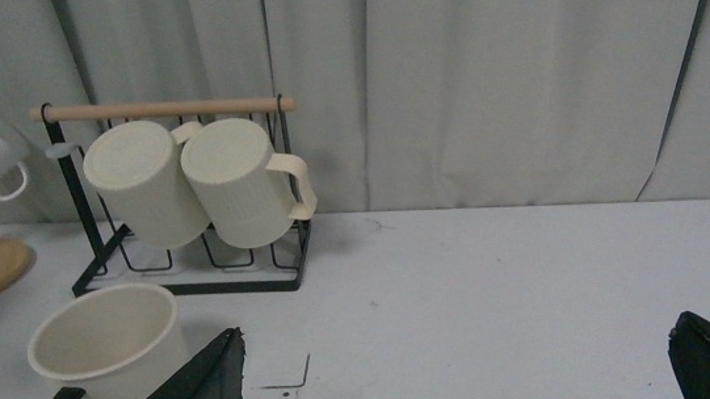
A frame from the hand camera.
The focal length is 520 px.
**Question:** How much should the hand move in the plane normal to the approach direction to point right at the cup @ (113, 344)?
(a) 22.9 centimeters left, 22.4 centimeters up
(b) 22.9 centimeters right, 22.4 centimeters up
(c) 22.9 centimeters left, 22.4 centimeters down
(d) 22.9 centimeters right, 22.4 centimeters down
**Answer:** c

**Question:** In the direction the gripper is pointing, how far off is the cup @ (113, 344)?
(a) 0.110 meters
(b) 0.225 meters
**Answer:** b

